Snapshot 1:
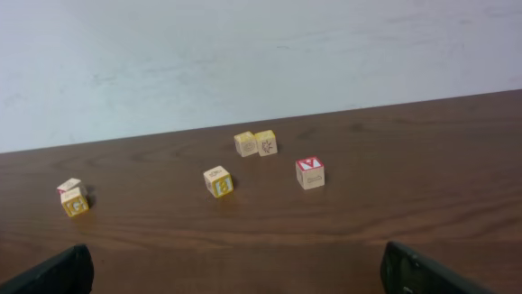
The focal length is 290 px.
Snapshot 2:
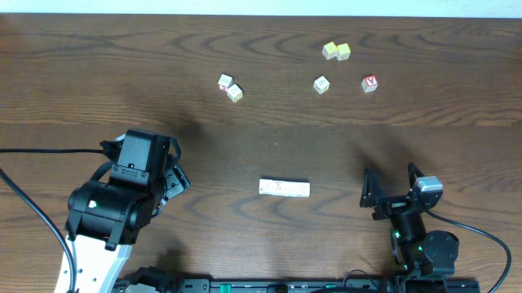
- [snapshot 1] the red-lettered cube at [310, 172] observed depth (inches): 15
